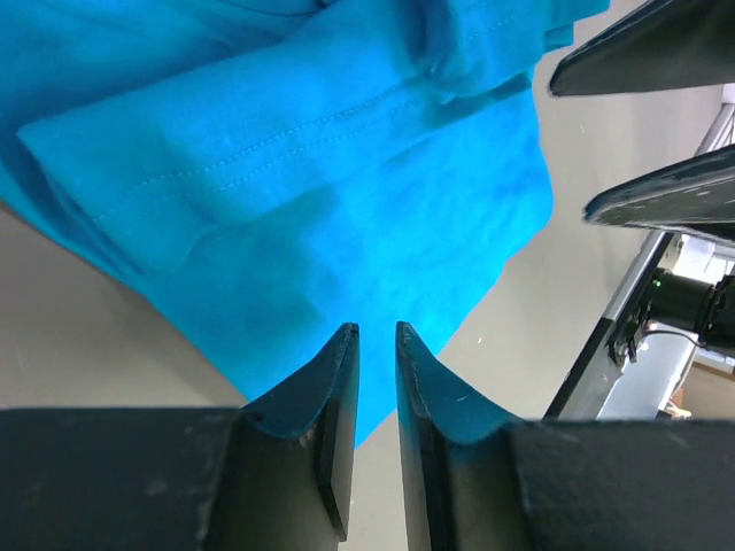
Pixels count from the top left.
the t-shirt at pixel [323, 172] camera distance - 0.13 m
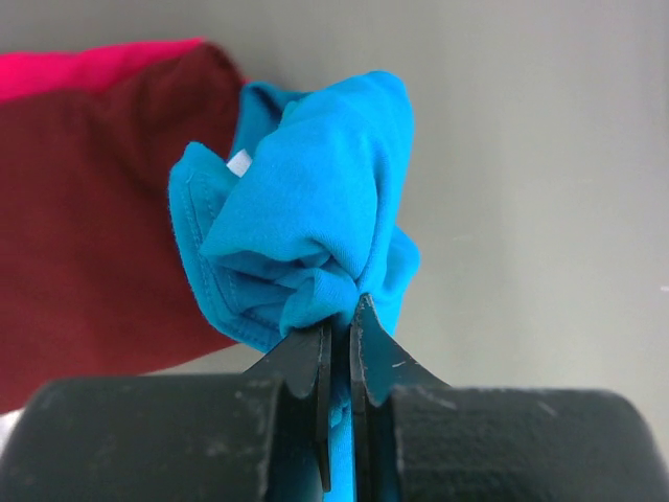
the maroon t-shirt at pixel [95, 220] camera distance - 0.26 m
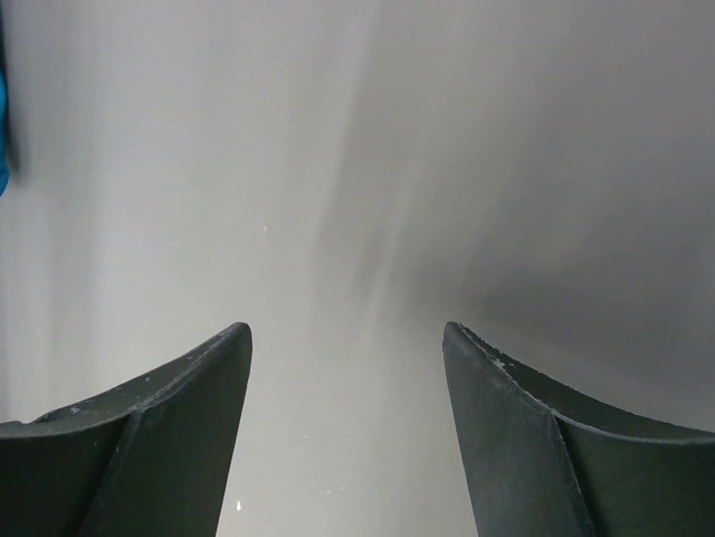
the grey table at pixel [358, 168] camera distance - 0.17 m
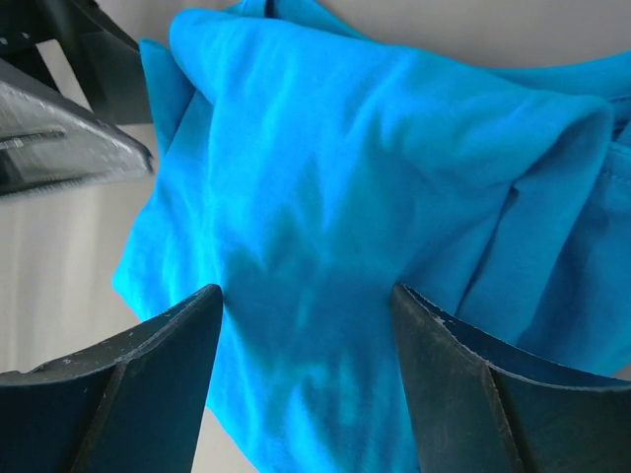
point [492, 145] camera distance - 0.11 m
